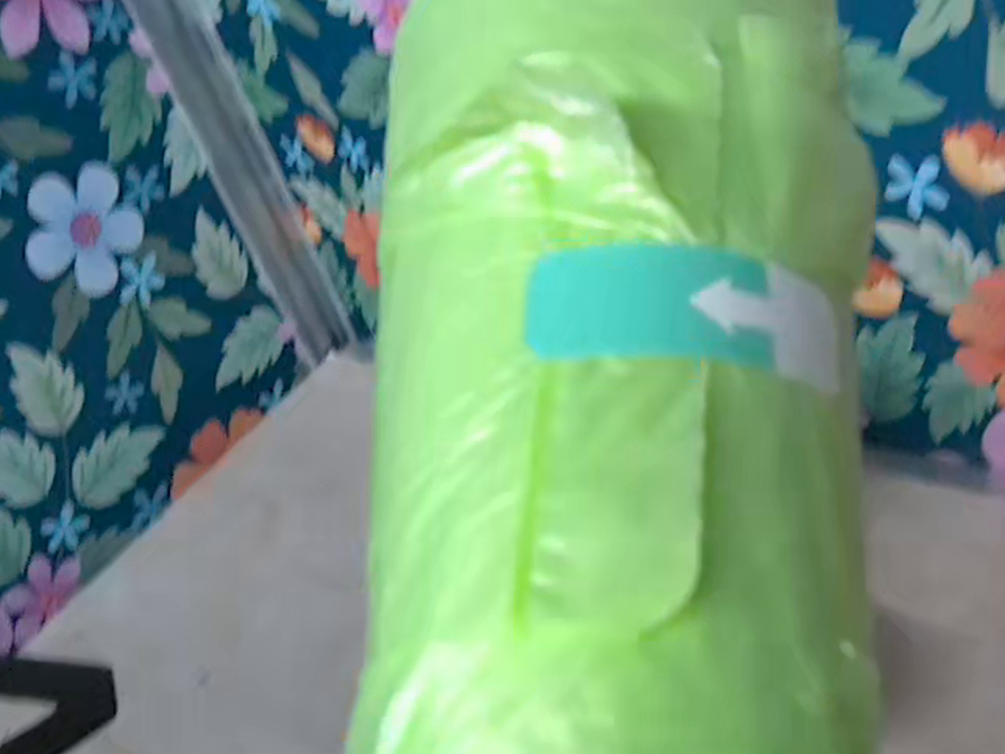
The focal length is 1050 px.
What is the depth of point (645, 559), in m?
0.075
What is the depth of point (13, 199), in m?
0.736
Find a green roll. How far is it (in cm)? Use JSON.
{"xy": [615, 726], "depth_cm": 7.0}
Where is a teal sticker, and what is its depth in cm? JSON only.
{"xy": [626, 297], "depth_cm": 8.5}
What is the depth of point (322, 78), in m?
0.748
